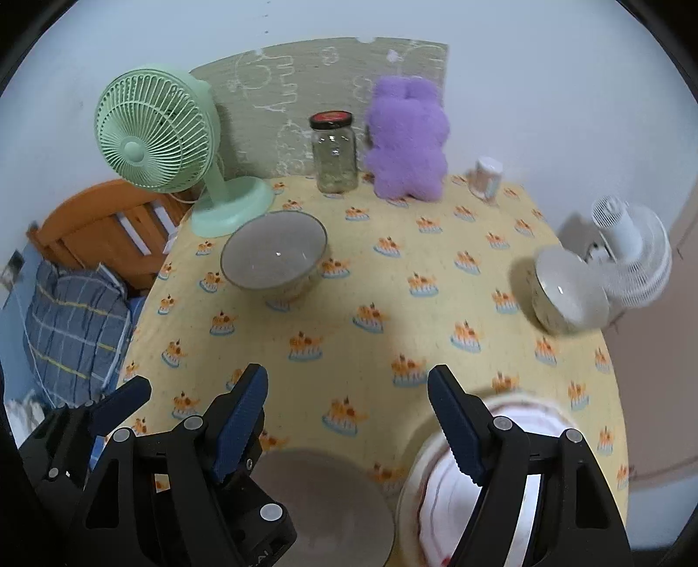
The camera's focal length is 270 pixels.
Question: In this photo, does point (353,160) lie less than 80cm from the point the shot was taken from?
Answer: yes

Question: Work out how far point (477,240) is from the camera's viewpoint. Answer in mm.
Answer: 376

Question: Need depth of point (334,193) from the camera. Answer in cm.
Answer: 45.8

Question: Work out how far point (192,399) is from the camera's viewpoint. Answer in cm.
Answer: 26.0

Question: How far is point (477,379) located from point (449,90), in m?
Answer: 0.473

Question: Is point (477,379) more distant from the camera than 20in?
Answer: no

